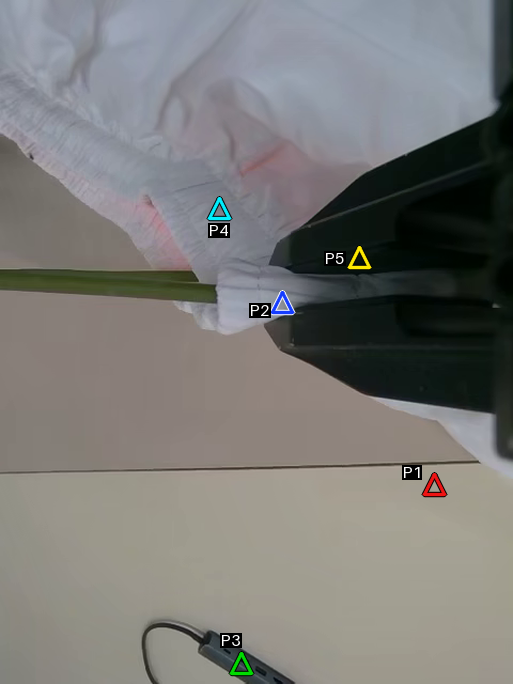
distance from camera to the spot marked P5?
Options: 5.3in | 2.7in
2.7in
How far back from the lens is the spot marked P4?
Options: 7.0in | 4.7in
4.7in
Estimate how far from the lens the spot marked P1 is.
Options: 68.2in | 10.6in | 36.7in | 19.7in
10.6in
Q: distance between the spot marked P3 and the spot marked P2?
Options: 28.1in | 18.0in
18.0in
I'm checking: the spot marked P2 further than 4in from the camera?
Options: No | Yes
No
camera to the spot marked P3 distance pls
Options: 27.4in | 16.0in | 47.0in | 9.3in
16.0in
